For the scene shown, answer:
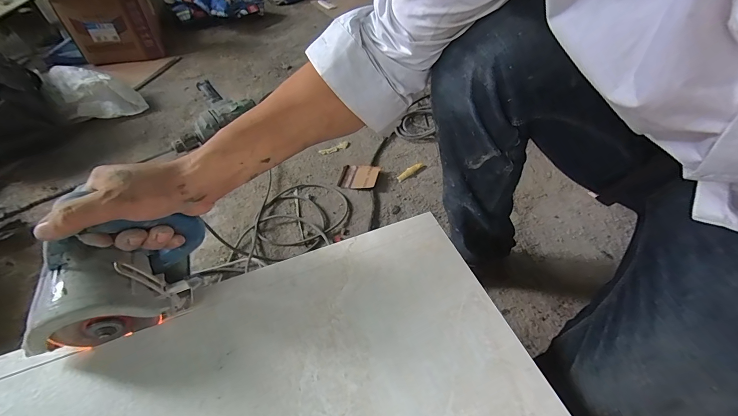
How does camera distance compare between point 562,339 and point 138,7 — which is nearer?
point 562,339

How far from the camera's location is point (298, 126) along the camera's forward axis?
379 mm

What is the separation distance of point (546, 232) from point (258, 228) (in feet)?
2.37

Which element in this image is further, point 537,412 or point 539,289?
point 539,289

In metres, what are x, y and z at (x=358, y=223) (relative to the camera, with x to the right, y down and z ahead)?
(-0.028, 0.039, 0.846)

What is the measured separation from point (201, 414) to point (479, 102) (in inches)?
17.18

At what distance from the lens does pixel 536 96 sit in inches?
13.64

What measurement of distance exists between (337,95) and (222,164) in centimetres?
15.1

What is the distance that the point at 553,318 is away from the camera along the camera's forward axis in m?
0.66

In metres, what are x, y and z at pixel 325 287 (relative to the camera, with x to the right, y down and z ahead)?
(-0.055, 0.102, 0.418)

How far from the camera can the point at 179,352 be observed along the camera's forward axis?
14.75 inches

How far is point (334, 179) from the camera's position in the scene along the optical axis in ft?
3.16

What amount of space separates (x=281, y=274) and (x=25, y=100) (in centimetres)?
116.0

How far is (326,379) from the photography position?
343 mm

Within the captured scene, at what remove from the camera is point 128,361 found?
37.3cm

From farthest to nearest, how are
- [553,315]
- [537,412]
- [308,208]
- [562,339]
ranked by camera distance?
1. [308,208]
2. [553,315]
3. [562,339]
4. [537,412]

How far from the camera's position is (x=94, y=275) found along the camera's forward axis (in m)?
0.34

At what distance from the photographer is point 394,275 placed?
0.42 m

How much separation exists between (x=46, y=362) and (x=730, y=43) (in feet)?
2.14

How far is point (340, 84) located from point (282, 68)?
121.5 centimetres

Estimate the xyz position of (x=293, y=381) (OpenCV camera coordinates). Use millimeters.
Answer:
(-79, 182, 343)

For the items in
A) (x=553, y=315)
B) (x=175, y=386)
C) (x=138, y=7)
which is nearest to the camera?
(x=175, y=386)

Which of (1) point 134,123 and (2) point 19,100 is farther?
(1) point 134,123
